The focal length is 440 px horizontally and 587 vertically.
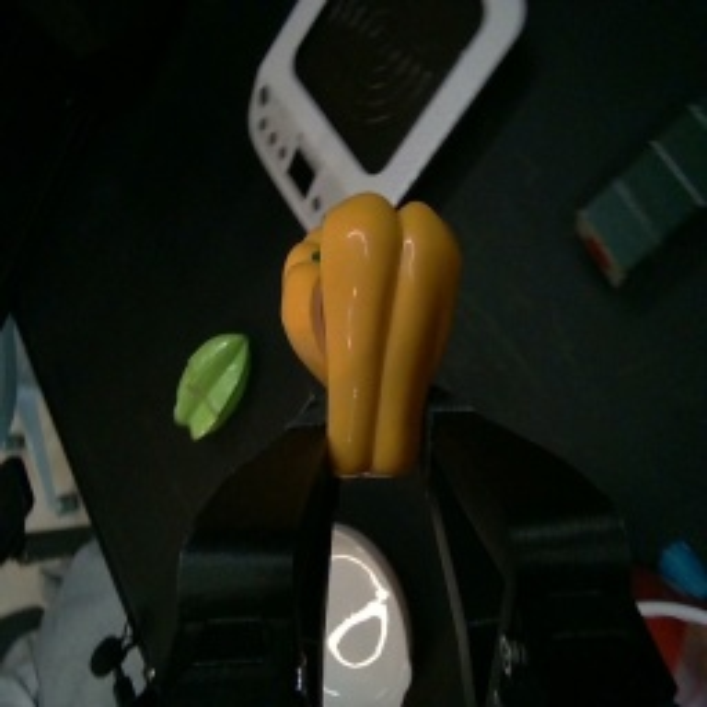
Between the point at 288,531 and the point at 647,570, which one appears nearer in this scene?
the point at 288,531

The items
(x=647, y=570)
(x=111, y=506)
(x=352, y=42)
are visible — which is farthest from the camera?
(x=111, y=506)

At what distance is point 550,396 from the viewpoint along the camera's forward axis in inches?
11.18

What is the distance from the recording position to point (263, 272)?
38.5 centimetres

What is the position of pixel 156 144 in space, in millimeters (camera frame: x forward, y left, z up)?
(456, 212, 164)

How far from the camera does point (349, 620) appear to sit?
29.5 centimetres

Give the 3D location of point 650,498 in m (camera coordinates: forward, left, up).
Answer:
(0.258, -0.177, -0.066)

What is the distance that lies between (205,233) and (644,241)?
13.97 inches

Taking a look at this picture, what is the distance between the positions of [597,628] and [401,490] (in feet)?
0.849

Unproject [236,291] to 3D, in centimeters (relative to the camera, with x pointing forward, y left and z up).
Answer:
(39.6, 10.9, 4.1)

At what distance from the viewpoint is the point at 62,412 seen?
49.0 cm

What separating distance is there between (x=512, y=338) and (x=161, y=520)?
0.344 m

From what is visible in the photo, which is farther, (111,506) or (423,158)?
(111,506)

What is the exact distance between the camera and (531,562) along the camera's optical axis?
0.071 meters

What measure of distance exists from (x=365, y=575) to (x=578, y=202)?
0.235 metres

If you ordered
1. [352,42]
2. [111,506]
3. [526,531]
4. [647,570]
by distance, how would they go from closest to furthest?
[526,531]
[647,570]
[352,42]
[111,506]

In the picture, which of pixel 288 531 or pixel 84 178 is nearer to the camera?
pixel 288 531

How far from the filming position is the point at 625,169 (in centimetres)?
24.4

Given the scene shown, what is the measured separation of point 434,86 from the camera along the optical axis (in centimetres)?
29.1

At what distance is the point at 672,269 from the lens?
26.2cm

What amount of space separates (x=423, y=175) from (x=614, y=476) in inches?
7.93

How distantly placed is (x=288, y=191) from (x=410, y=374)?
259 mm

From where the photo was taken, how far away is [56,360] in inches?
19.72
